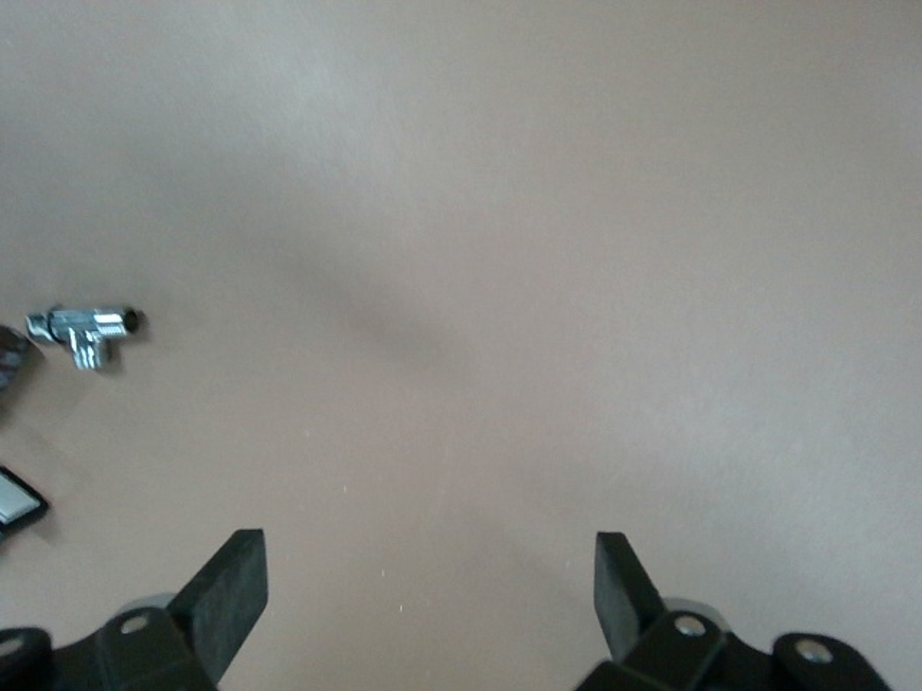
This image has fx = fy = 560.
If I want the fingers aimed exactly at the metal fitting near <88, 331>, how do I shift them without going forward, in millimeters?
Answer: I'd say 217 mm to the left and 59 mm up.
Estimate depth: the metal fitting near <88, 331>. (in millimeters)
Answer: It's roughly 334 mm from the lens.
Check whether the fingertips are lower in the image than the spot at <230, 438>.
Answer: Yes.
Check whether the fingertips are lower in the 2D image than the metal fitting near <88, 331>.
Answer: Yes.
